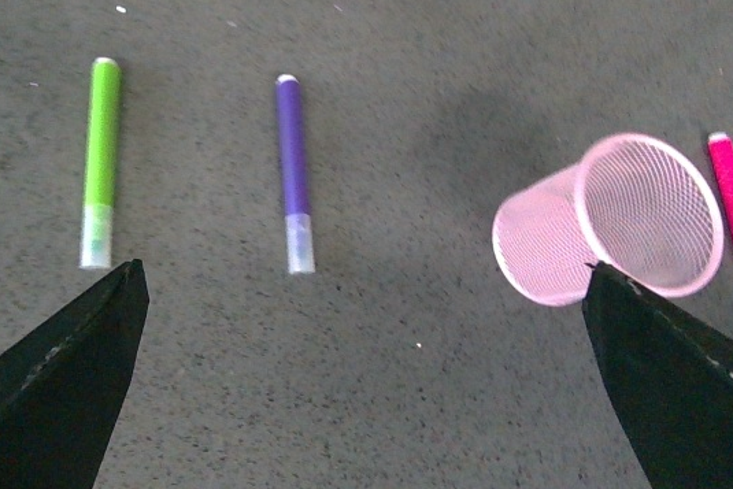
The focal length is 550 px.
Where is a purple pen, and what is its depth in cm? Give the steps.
Position in the image: (299, 226)
Edges: (287, 74), (301, 272)
Apparent size = √((301 − 287)² + (272 − 74)²) = 198 px
Actual size ≈ 13.3 cm
Depth = focal length × actual size ÷ apparent size = 550 × 13.3 ÷ 198 = 36.9 cm
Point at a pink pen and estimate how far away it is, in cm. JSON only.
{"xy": [725, 160], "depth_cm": 44.6}
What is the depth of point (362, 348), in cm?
33.3
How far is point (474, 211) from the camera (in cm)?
38.4
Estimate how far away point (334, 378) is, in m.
0.32
